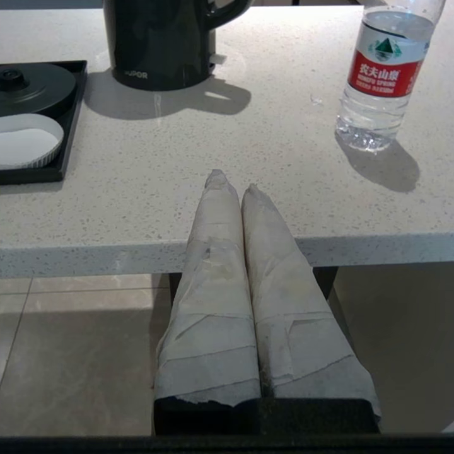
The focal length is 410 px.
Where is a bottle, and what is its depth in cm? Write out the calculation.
Location: (397, 27)
Opposite edges: (352, 62), (415, 78)
Size in the image = sqrt((415 - 352)^2 + (78 - 62)^2) = 65 px
Actual size: about 5.9 cm
Distance = focal length * actual size / size in the image = 410 * 5.9 / 65 = 37.2 cm
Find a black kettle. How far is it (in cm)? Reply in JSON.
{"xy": [159, 29], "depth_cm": 46.4}
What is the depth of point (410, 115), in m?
0.482
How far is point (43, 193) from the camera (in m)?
0.373
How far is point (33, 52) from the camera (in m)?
0.597
